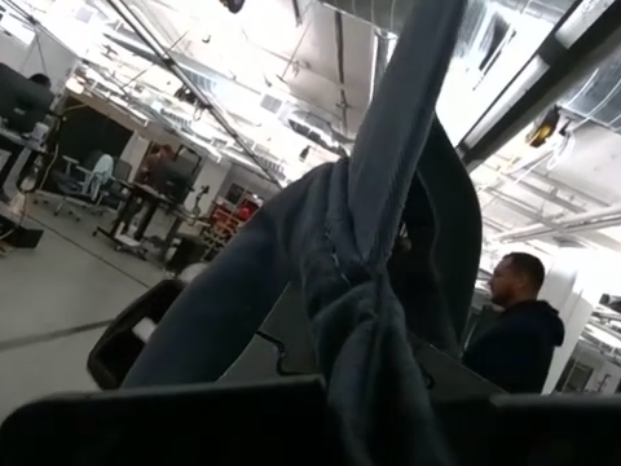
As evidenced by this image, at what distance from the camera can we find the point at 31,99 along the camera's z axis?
12.707ft

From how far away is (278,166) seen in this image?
5522 mm

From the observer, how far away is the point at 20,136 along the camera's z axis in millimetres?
3898

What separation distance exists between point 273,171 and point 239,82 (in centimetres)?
119.5

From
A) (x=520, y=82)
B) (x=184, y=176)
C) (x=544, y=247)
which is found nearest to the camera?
(x=520, y=82)

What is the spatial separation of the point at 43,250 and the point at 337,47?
3.577 metres

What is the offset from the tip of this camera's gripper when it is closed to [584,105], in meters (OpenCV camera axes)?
(1.425, -0.687, 2.086)

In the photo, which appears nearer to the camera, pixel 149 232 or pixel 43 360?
pixel 43 360

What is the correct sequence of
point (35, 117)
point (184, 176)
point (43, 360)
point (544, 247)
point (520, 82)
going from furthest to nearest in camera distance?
point (184, 176)
point (544, 247)
point (35, 117)
point (43, 360)
point (520, 82)

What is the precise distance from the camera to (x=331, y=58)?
396.5cm

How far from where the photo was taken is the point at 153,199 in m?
5.482

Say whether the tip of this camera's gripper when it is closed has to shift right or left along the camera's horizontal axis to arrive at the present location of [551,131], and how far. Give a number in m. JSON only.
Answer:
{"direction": "right", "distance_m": 1.768}

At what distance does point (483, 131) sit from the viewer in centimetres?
242.4

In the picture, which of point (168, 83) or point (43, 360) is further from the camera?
point (168, 83)

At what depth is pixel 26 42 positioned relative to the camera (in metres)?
4.636

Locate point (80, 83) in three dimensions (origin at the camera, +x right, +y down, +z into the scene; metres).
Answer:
(-2.709, -1.761, 4.880)

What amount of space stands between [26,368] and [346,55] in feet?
11.134

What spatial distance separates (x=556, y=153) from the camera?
3.357 metres

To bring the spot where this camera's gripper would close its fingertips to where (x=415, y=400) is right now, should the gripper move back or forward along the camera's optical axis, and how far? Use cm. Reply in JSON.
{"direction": "back", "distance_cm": 5.4}

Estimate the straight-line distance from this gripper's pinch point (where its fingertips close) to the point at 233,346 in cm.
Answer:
3.9

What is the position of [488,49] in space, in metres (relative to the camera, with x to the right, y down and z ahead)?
(1.062, -1.093, 2.506)

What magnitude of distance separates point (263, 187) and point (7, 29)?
3.352m

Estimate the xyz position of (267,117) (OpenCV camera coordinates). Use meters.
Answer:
(-0.543, -1.446, 5.241)

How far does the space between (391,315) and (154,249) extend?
594.1 centimetres

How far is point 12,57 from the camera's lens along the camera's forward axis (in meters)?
4.593

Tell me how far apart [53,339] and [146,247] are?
2.906 m

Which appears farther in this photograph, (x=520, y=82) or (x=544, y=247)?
(x=544, y=247)
